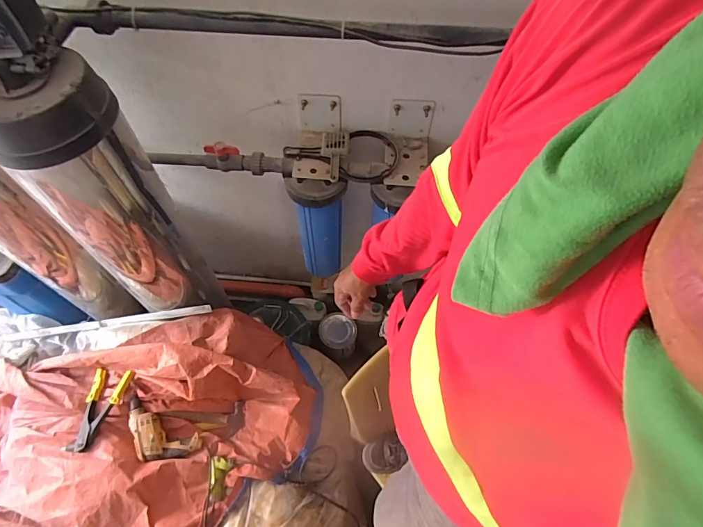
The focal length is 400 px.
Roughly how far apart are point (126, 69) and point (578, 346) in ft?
3.992

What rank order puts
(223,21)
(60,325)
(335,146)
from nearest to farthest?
(223,21)
(335,146)
(60,325)

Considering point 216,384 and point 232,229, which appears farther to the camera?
point 232,229

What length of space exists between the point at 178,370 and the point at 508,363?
1.152 m

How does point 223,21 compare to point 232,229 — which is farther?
point 232,229

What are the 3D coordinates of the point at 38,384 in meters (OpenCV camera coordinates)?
(-1.039, 0.400, 1.274)

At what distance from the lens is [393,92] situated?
102.4 cm

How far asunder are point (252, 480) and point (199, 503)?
6.39 inches

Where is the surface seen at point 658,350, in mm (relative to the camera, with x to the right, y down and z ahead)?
(112, 32, 157)

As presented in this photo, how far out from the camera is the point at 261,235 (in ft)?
5.611

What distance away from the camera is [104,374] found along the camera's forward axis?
1302 millimetres

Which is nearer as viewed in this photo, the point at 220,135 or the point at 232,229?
the point at 220,135

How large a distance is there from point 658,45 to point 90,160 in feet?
3.273

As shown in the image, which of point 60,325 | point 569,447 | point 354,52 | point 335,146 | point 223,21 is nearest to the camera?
point 569,447

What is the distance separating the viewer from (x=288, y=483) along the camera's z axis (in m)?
1.224

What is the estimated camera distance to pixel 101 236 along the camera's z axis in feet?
3.502

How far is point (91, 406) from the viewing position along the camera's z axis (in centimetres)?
124.4

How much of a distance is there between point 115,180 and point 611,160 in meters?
1.038

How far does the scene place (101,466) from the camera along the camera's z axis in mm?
1122

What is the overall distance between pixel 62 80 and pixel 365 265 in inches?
25.79

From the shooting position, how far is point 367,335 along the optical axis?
183.1 cm

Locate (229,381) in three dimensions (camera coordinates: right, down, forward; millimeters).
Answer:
(-377, 360, 1214)

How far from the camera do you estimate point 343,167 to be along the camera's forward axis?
1092mm
